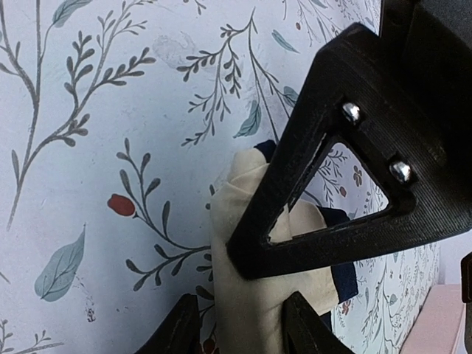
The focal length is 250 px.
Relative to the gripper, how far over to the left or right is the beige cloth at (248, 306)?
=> 0.3 cm right
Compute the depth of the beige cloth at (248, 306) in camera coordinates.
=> approx. 8.5 cm
